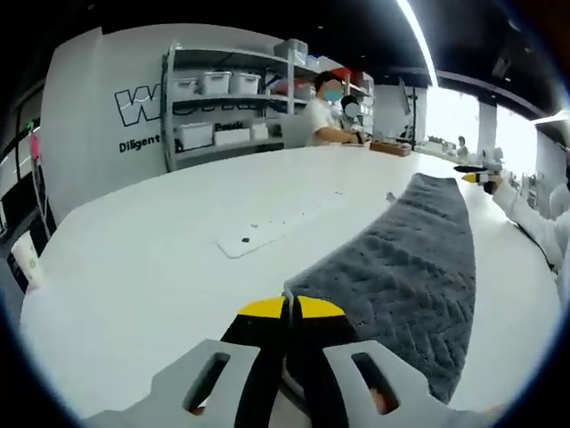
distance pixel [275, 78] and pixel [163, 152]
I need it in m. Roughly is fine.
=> 2.05 meters
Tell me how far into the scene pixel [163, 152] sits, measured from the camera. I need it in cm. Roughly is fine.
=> 183 centimeters
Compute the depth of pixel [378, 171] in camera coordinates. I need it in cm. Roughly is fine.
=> 57 centimeters
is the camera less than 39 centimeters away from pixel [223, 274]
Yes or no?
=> Yes
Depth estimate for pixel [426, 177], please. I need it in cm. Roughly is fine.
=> 48 centimeters
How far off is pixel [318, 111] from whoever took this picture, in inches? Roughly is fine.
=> 50 inches
